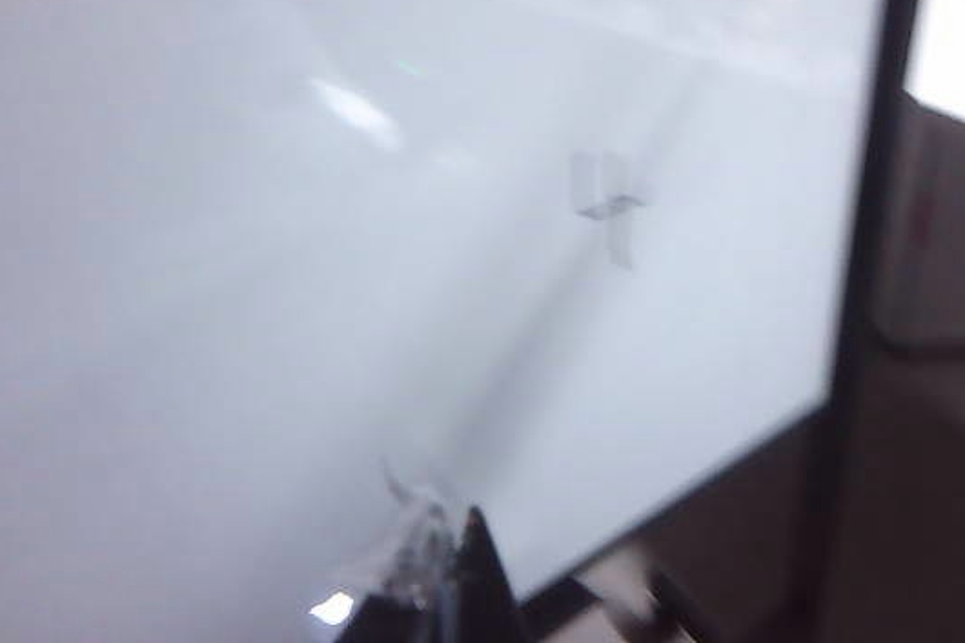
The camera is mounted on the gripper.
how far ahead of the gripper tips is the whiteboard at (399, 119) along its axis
About 0.31 m
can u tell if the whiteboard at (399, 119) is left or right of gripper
Left
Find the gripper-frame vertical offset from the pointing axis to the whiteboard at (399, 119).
Down: 0.08 m
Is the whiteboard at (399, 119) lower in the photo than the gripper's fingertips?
No
